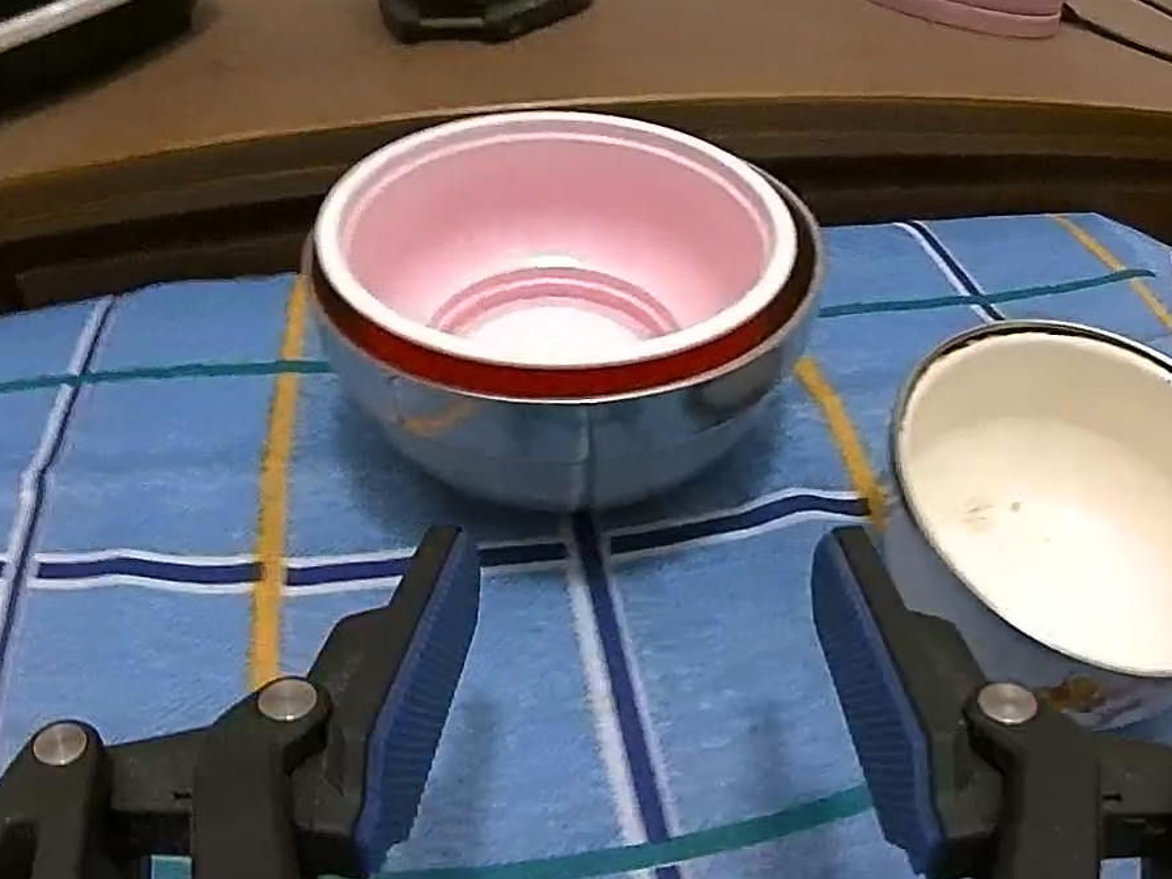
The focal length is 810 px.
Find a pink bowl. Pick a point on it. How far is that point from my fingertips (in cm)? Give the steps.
Where the fingertips would meet: pixel (638, 545), depth ≈ 13.1 cm
Pink bowl: pixel (552, 249), depth ≈ 24.5 cm
Forward = object depth - fingertip depth = 24.5 - 13.1 = 11.4 cm
Right of the fingertips ≈ -2.7 cm
Down from the fingertips ≈ -6.1 cm
Straight-line distance = √(forward² + right² + down²) = √(11.4² + (-2.7)² + (-6.1)²) = 13.2 cm
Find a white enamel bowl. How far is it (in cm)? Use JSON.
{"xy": [1090, 519], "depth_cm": 19.2}
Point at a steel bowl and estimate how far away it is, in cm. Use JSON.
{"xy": [565, 430], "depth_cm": 15.3}
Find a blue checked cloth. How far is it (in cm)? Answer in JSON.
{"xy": [135, 483], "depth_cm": 19.3}
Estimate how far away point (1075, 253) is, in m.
0.307
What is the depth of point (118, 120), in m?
0.285
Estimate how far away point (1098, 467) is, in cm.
19.4
